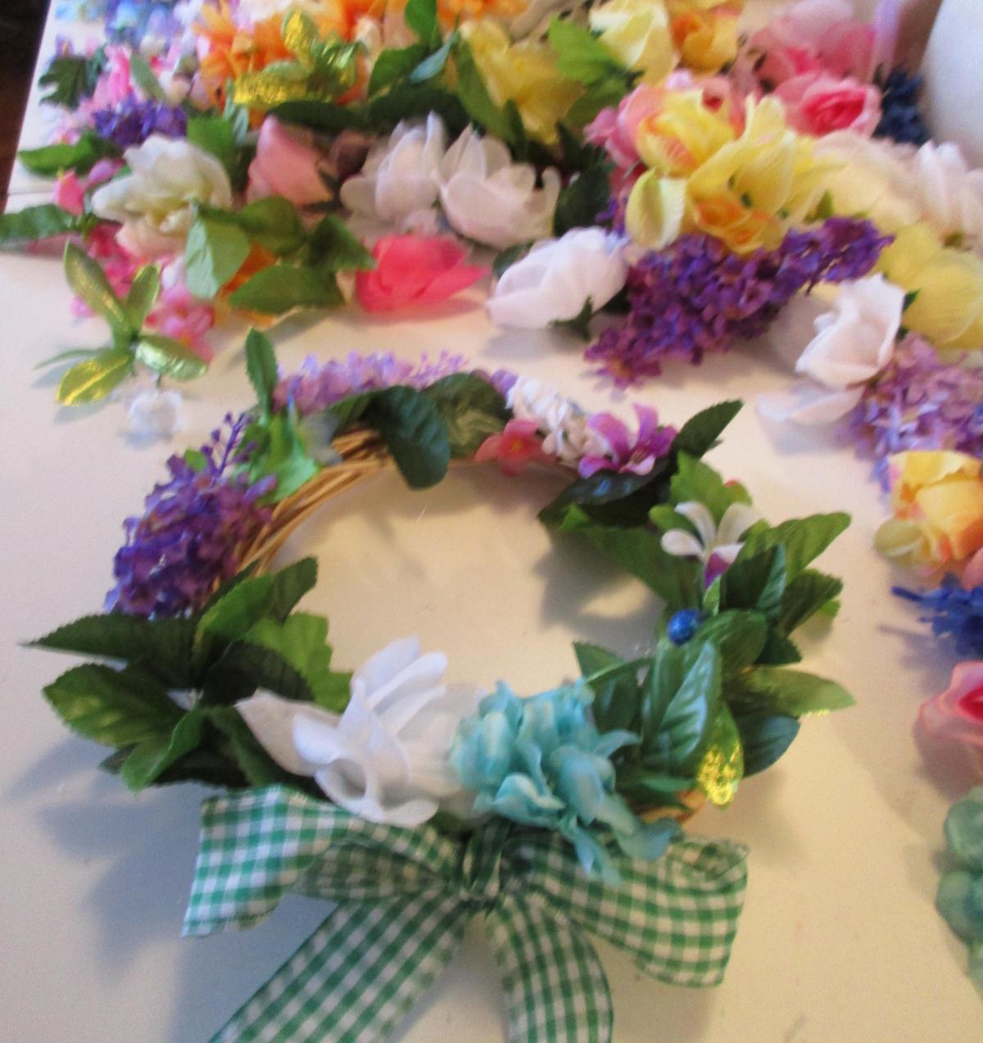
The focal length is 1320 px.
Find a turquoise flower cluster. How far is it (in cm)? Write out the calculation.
Pixel: (554, 773)
Edges: (477, 713), (659, 854)
Span in pixels = √((659 - 477)² + (854 - 713)²) = 230 px
Real span ≈ 7.3 cm
Distance = focal length × real span / span in pixels = 1320 × 7.3 / 230 = 41.9 cm
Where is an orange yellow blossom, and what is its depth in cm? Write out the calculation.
Pixel: (722, 174)
Edges: (642, 174), (832, 168)
Span in pixels = √((832 - 642)² + (174 - 168)²) = 190 px
Real span ≈ 8.5 cm
Distance = focal length × real span / span in pixels = 1320 × 8.5 / 190 = 59.1 cm
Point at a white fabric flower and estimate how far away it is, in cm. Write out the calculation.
Pixel: (374, 736)
Edges: (262, 744), (474, 710)
Span in pixels = √((474 - 262)² + (744 - 710)²) = 215 px
Real span ≈ 7.0 cm
Distance = focal length × real span / span in pixels = 1320 × 7.0 / 215 = 43.0 cm
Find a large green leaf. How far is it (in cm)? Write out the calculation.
Pixel: (130, 644)
Edges: (33, 641), (188, 652)
Span in pixels = √((188 - 33)² + (652 - 641)²) = 155 px
Real span ≈ 5.4 cm
Distance = focal length × real span / span in pixels = 1320 × 5.4 / 155 = 46.0 cm
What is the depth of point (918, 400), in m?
0.571
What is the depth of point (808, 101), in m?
0.671
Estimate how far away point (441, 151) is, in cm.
63.7
